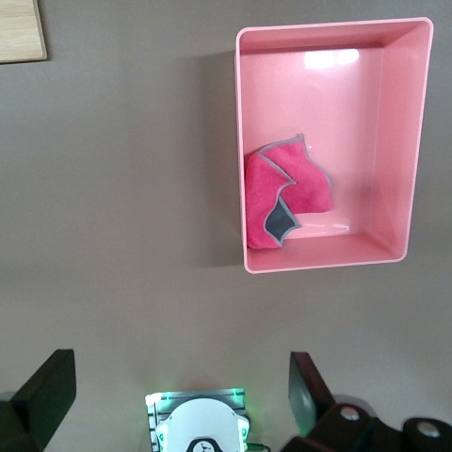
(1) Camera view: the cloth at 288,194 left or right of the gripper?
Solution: Right.
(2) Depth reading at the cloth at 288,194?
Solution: Approx. 57.3 centimetres.
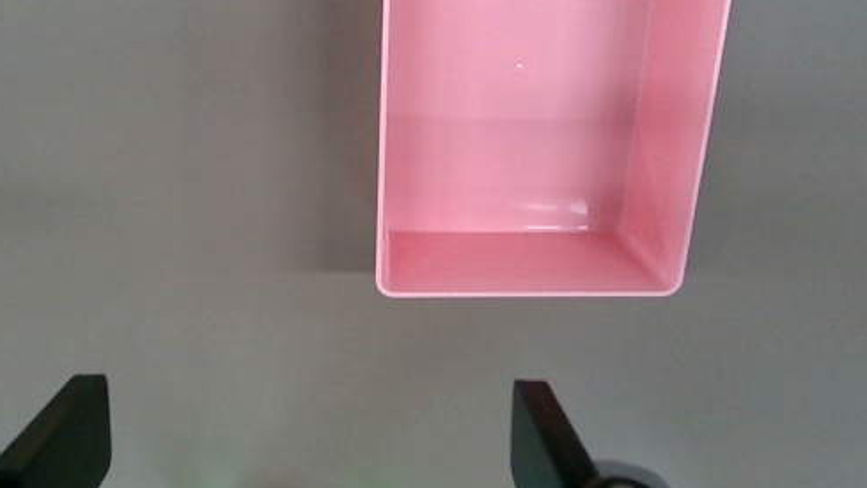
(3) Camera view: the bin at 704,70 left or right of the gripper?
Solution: Right.
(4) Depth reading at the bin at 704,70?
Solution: Approx. 49.7 centimetres.
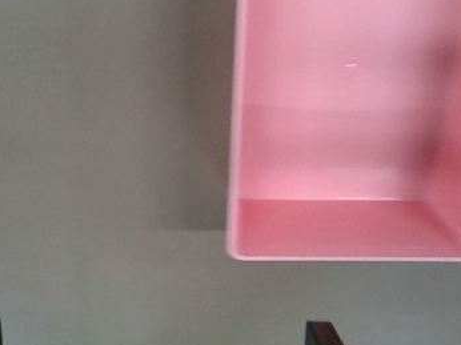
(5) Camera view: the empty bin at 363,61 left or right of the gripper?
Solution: Right.
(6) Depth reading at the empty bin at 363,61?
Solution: Approx. 51.2 centimetres.
